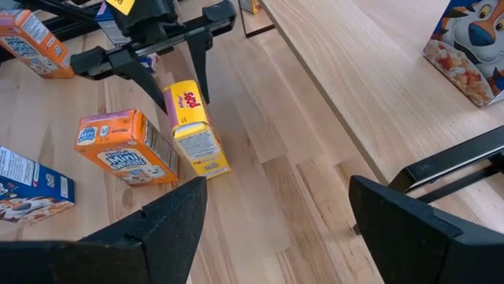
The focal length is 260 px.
the blue cereal box at column 35, row 188 offset above or below gripper aim (wrist camera) = 11 cm down.
fingertip approach distance the blue cereal box at column 35, row 188 = 18 cm.
the blue cereal box at column 35, row 188 left or right of hand = Left.
